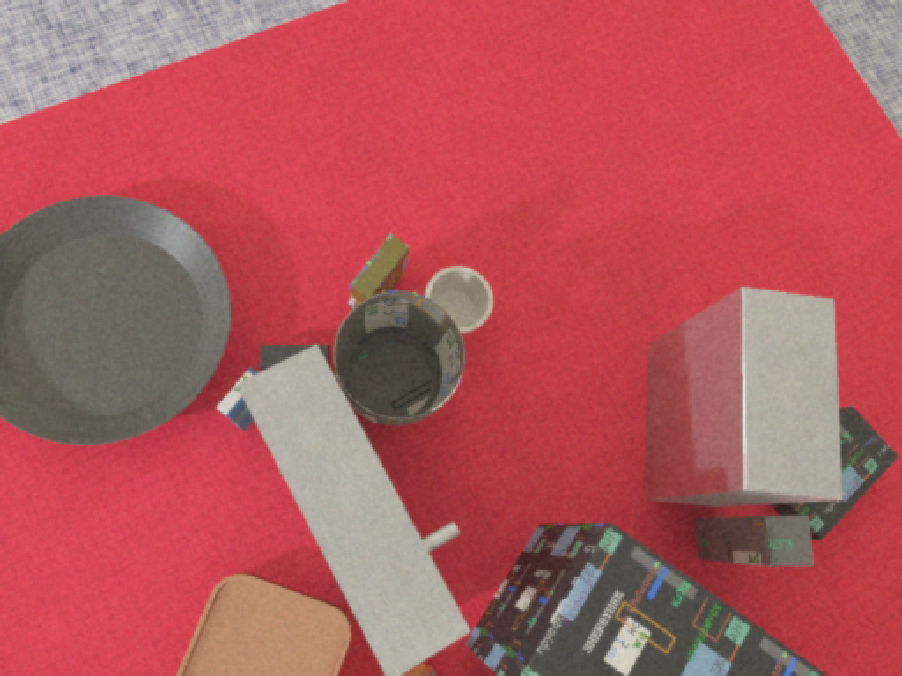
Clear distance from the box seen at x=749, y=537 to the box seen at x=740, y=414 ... 0.8 centimetres
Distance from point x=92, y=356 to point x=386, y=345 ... 21.7 centimetres
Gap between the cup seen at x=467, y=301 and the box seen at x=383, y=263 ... 2.3 centimetres
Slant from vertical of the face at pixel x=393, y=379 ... 90°
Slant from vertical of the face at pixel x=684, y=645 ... 90°
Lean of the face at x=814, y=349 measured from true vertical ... 90°
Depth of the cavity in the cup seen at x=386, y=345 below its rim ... 9.2 centimetres
